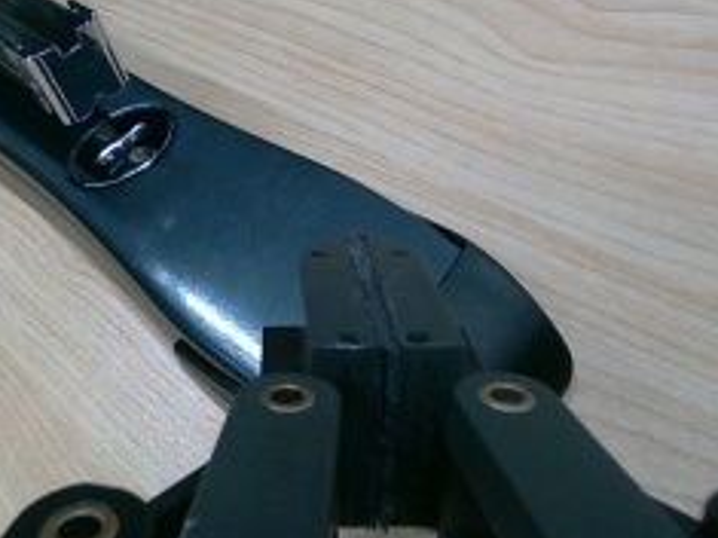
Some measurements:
The spot at <566, 310> lies at roughly 13 cm from the camera.
The z-distance from the camera to the spot at <316, 386> is 7 cm.
Between the spot at <716, 7> and the spot at <432, 377>, the distance is 15 cm.
Of the spot at <68, 178> and the spot at <438, 414>, the one in front from the camera's view is the spot at <438, 414>.
The spot at <499, 298> sits 10 cm from the camera.
The z-distance from the camera to the spot at <716, 7> is 17 cm.
From the spot at <499, 298> to the spot at <566, 310> it is 3 cm.
